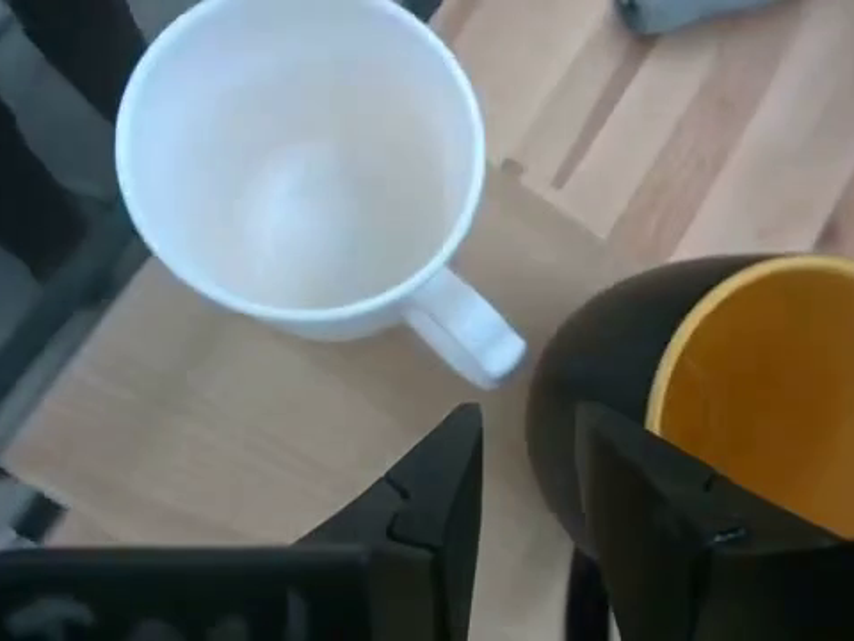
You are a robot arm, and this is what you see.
(1) How far does the handle sit to either side of the jaws? (Unit: centimetres) Tell me briefly.
Solution: My estimate is 1.6 centimetres to the left.
(2) Gripper needs to go left or right to reach the yellow-lined mug? Tell me briefly.
Solution: right
(3) Given the gripper's current pointing direction, how far ahead of the fingertips is the yellow-lined mug? (Unit: centimetres) Tell me briefly.
Solution: Roughly 5.7 centimetres.
(4) Guess how far the handle is from the lens. (Unit: centimetres) Tell me briefly.
Solution: About 15.2 centimetres.
